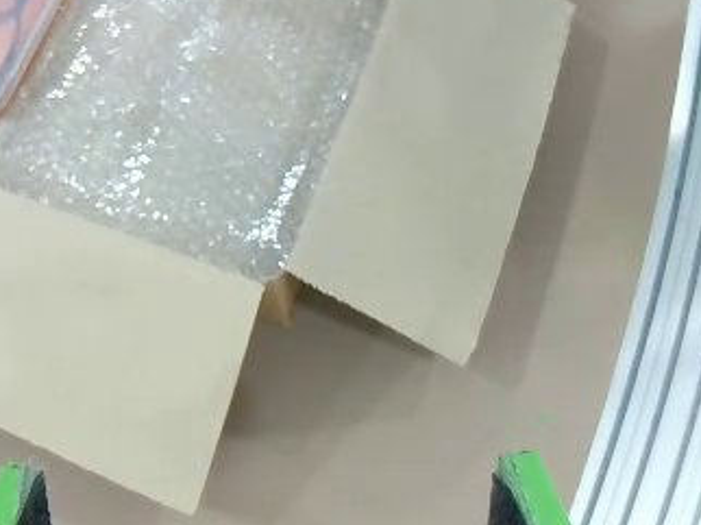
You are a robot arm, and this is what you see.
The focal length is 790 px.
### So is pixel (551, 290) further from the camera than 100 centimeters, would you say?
nope

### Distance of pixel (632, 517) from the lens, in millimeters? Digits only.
563

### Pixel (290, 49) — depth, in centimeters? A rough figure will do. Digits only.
49

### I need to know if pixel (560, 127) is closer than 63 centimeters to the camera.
yep

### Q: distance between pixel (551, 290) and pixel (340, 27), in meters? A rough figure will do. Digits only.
0.21

